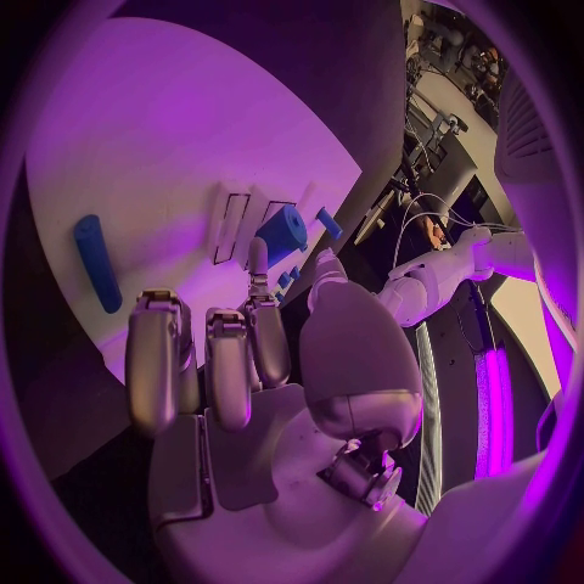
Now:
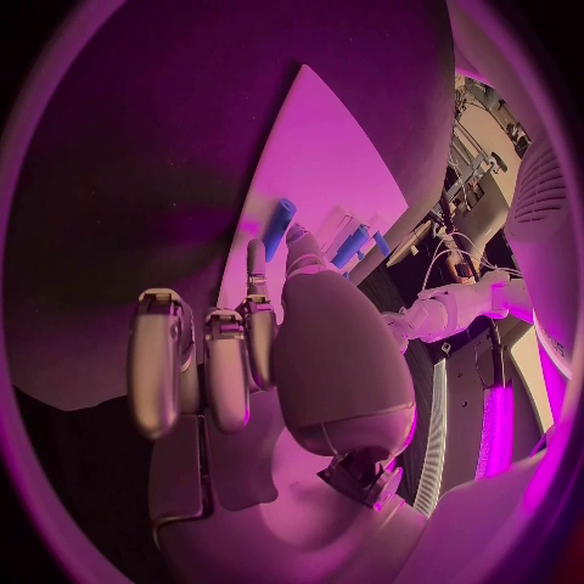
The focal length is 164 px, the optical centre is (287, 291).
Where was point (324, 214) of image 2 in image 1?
[197, 209]
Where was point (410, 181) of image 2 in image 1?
[357, 135]
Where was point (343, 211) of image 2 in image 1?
[229, 192]
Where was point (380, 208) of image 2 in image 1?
[316, 177]
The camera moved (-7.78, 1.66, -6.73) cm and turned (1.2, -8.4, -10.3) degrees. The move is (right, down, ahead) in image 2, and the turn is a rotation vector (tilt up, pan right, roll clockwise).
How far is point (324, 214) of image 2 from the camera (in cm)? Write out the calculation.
In image 1: (197, 209)
Lens distortion: too large to triangulate
Depth by eye: about 17.2 cm
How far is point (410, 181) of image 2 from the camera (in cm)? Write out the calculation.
In image 1: (357, 135)
Lens distortion: too large to triangulate
Depth by eye: about 22.6 cm
